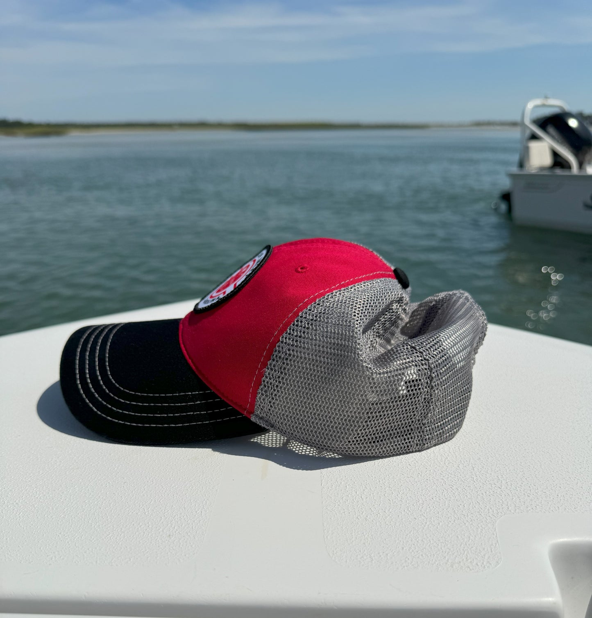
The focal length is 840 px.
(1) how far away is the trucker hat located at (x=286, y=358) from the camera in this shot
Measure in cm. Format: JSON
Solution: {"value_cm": 49.2}
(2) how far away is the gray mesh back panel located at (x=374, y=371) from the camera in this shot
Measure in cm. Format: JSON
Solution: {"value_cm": 48.6}
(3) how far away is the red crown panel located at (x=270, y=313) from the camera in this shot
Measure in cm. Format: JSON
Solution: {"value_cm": 50.1}
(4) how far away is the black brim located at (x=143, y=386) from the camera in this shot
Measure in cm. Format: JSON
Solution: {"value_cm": 51.8}
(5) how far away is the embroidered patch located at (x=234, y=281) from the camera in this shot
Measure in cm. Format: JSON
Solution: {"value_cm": 54.7}
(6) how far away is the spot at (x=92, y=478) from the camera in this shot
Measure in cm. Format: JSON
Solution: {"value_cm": 49.0}
